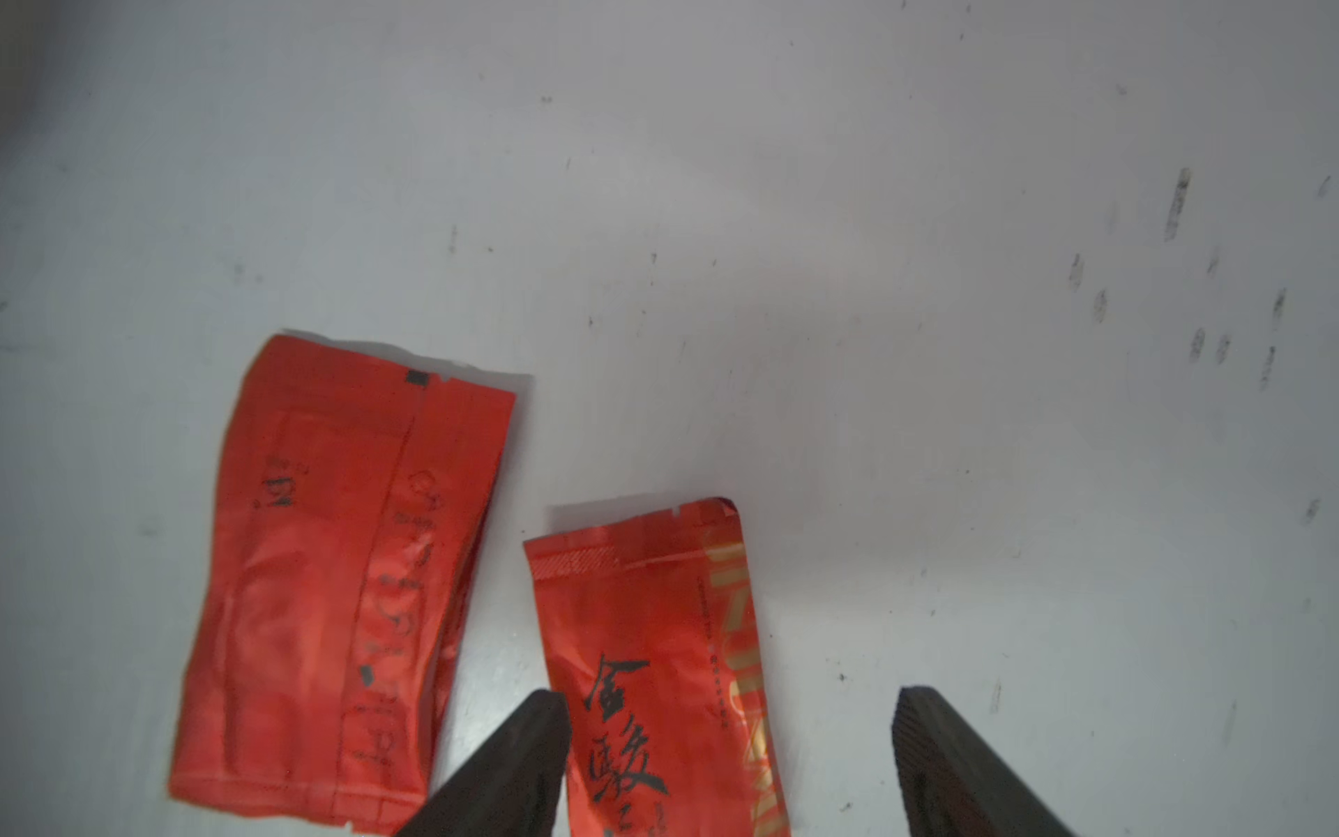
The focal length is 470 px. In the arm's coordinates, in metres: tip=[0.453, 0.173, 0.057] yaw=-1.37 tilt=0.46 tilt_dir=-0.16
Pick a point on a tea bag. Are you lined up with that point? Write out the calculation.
Tea bag: pixel (651, 674)
Spot straight below the gripper: (684, 631)
Gap right in the image ≈ -0.008 m
Gap up in the image ≈ -0.010 m
Image right, in the arm's axes = (cos(yaw), sin(yaw)) = (cos(-1.37), sin(-1.37)) = (0.199, -0.980)
Image up, in the arm's axes = (-sin(yaw), cos(yaw)) = (0.980, 0.199)
Move = gap right × image right + gap up × image up = -0.008 × (0.199, -0.980) + (-0.010) × (0.980, 0.199) = (-0.011, 0.006) m
Target = tip + move = (0.453, 0.173) + (-0.011, 0.006) = (0.442, 0.179) m
Distance to move = √((-0.011)² + 0.006²) = 0.013 m
Lined up (within 0.02 m)? 0.013 < 0.02, so yes
